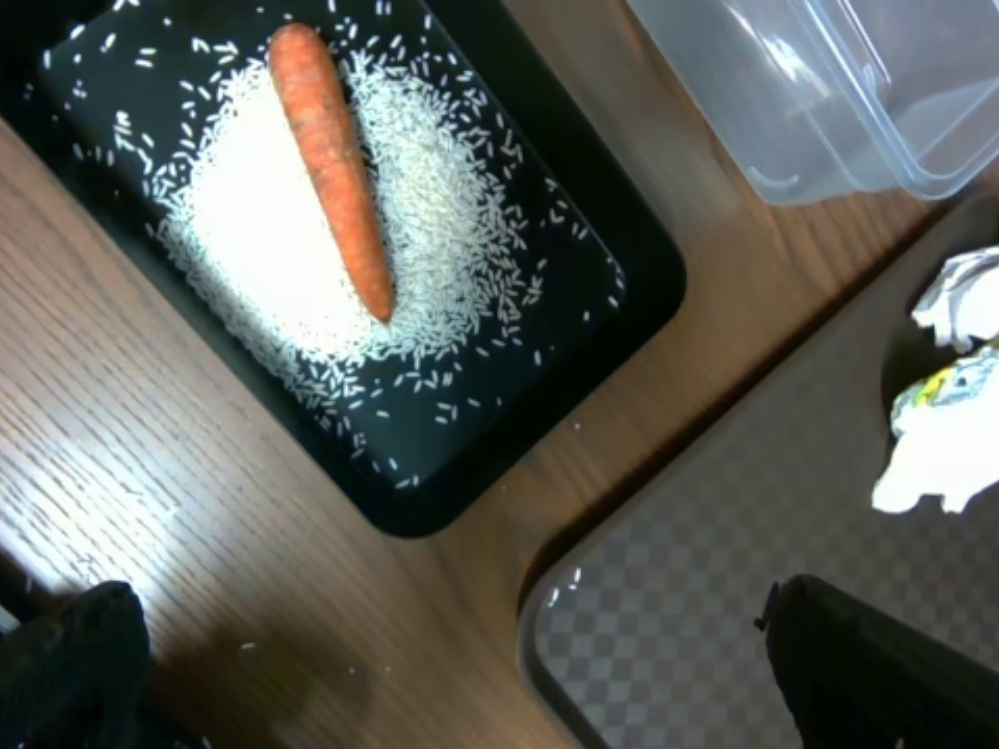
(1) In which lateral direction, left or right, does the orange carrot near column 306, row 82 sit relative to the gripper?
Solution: left
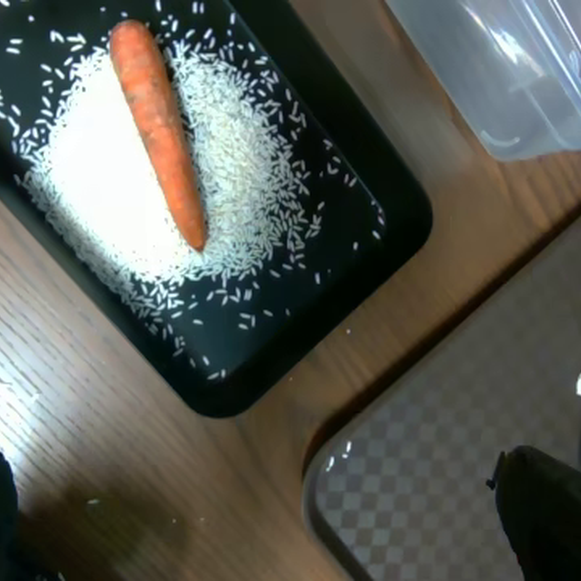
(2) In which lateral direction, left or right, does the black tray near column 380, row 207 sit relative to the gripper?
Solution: right
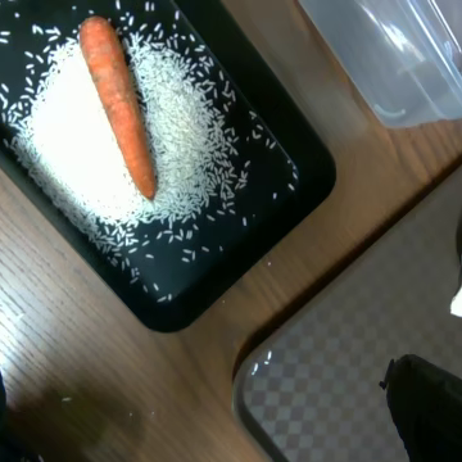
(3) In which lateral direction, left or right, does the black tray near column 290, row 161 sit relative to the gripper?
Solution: right
